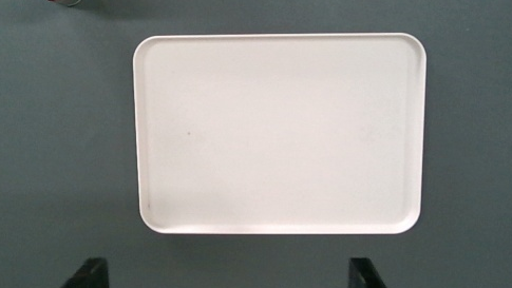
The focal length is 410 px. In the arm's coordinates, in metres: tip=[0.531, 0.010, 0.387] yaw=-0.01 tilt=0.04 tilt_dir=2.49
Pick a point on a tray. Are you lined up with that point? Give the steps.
Tray: at (271, 134)
Going straight down, the gripper lands at: (253, 134)
Offset right in the image ≈ 0.025 m
Offset up in the image ≈ -0.001 m
Image right, in the arm's axes = (cos(yaw), sin(yaw)) = (cos(-0.01), sin(-0.01)) = (1.000, -0.010)
Image up, in the arm's axes = (-sin(yaw), cos(yaw)) = (0.010, 1.000)
Move = offset right × image right + offset up × image up = 0.025 × (1.000, -0.010) + (-0.001) × (0.010, 1.000) = (0.025, -0.001) m
New position = tip + move = (0.531, 0.010) + (0.025, -0.001) = (0.556, 0.009) m
Length of the move = √(0.025² + (-0.001)²) = 0.025 m
Lined up (within 0.02 m)? 0.025 ≥ 0.02, so no
